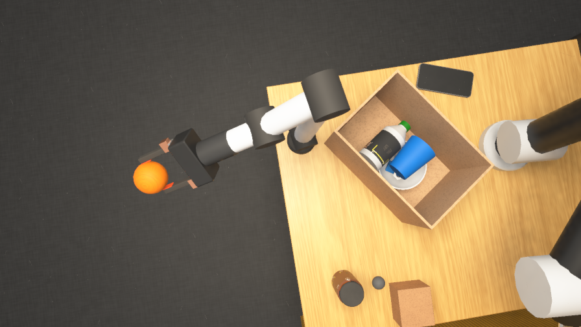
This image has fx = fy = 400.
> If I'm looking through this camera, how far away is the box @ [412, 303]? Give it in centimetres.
99
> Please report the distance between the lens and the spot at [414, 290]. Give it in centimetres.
100
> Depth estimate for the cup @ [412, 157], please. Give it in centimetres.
98
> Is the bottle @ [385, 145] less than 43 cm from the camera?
No.
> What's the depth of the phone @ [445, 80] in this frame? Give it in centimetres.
111
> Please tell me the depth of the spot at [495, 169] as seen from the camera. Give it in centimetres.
110
